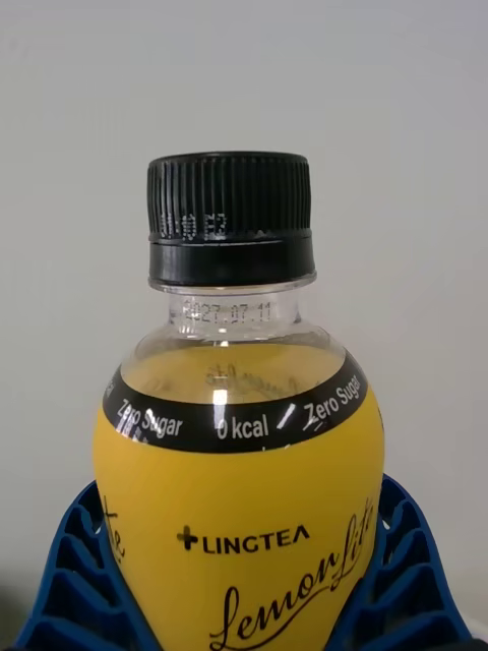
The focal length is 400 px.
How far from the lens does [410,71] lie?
249mm

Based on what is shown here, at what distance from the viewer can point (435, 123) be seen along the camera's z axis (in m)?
0.25

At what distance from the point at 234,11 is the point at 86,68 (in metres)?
0.11

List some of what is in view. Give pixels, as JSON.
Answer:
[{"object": "bottle", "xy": [239, 488]}]

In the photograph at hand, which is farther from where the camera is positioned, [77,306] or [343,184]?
[77,306]

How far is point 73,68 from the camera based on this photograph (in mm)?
282

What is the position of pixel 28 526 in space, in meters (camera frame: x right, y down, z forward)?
(-0.182, 0.170, 0.336)

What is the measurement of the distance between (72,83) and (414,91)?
0.23 meters

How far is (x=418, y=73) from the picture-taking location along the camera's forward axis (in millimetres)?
249

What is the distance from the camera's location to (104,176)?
28.7 centimetres

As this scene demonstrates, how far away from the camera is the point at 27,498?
330 mm

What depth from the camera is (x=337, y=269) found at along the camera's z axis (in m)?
0.28

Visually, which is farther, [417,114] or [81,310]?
[81,310]

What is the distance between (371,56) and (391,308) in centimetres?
16.2

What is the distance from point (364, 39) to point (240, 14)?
0.08 meters

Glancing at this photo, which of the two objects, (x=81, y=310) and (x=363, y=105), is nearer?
(x=363, y=105)

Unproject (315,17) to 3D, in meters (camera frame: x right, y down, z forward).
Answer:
(0.047, -0.199, 0.254)

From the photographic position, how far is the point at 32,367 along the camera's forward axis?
1.024ft
